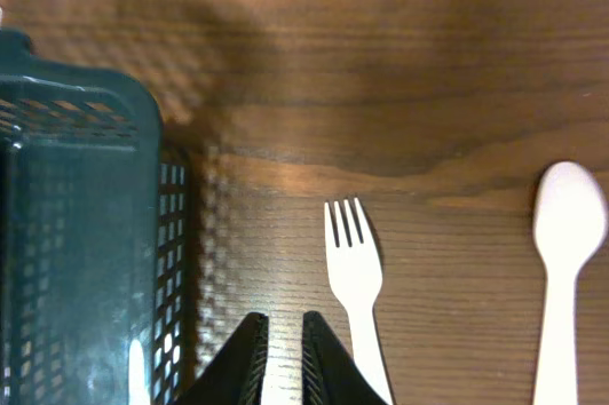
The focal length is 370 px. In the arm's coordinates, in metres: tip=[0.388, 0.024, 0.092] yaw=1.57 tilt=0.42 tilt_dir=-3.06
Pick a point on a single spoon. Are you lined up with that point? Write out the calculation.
Single spoon: at (567, 229)
Where the gripper would land: (290, 268)
Offset right in the picture: about 0.137 m
Offset up in the picture: about 0.022 m
Picture right, in the arm's axes = (cos(yaw), sin(yaw)) = (cos(1.57), sin(1.57)) = (0.001, 1.000)
Picture up, in the arm's axes = (-sin(yaw), cos(yaw)) = (-1.000, 0.001)
Move = offset right * picture right + offset up * picture up = 0.137 * (0.001, 1.000) + 0.022 * (-1.000, 0.001) = (-0.022, 0.137) m
Target = tip + move = (0.388, 0.024) + (-0.022, 0.137) = (0.366, 0.161) m
Distance to move = sqrt((-0.022)^2 + 0.137^2) = 0.139 m
Lined up (within 0.02 m)? 0.139 >= 0.02, so no
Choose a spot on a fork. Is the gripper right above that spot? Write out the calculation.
Fork: at (357, 287)
Where the gripper would land: (290, 268)
Offset right in the picture: about 0.034 m
Offset up in the picture: about -0.009 m
Picture right, in the arm's axes = (cos(yaw), sin(yaw)) = (cos(1.57), sin(1.57)) = (0.001, 1.000)
Picture up, in the arm's axes = (-sin(yaw), cos(yaw)) = (-1.000, 0.001)
Move = offset right * picture right + offset up * picture up = 0.034 * (0.001, 1.000) + (-0.009) * (-1.000, 0.001) = (0.009, 0.034) m
Target = tip + move = (0.388, 0.024) + (0.009, 0.034) = (0.397, 0.058) m
Distance to move = sqrt(0.009^2 + 0.034^2) = 0.035 m
Lined up (within 0.02 m)? 0.035 >= 0.02, so no
